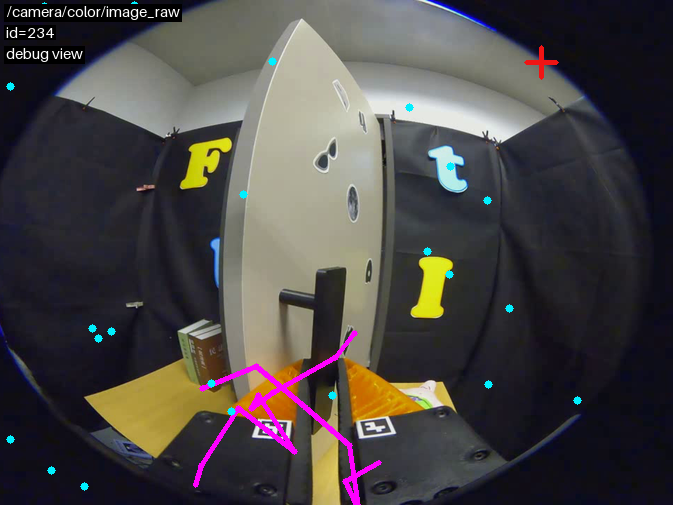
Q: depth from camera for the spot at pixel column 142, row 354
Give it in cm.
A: 77.3 centimetres.
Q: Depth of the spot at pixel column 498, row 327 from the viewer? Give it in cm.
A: 74.6 centimetres.
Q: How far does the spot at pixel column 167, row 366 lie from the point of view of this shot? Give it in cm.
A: 63.3 centimetres.
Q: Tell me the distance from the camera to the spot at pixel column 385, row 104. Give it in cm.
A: 82.5 centimetres.
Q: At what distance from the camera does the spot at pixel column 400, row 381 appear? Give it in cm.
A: 85.7 centimetres.
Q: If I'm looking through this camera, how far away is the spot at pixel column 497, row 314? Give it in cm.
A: 76.5 centimetres.
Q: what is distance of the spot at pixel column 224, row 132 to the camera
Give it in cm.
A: 83.6 centimetres.
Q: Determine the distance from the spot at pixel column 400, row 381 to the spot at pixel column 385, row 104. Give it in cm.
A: 144.1 centimetres.
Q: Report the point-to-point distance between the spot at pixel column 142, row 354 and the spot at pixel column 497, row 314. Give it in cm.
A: 174.9 centimetres.
